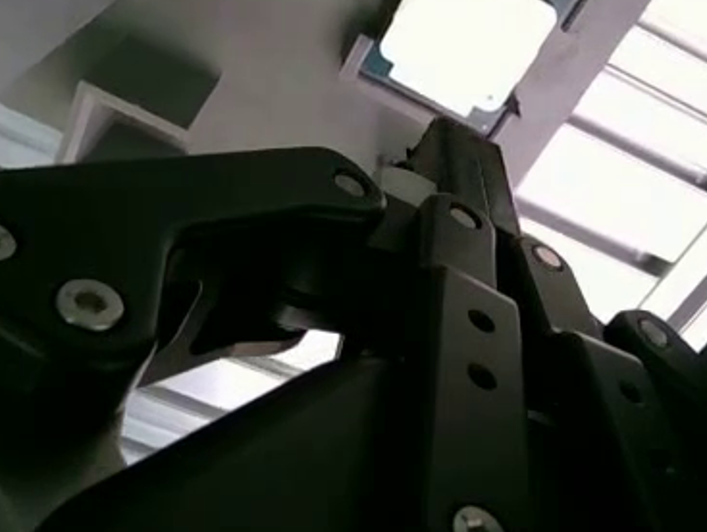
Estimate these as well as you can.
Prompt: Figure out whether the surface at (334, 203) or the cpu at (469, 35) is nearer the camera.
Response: The surface at (334, 203)

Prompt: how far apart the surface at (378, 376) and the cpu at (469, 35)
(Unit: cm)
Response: 15.7 cm

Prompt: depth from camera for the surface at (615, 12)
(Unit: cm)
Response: 22.6 cm

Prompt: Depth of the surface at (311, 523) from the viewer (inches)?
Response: 2.7 in

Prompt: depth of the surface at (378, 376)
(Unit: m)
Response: 0.090 m

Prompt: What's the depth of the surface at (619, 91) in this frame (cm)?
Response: 24.9 cm

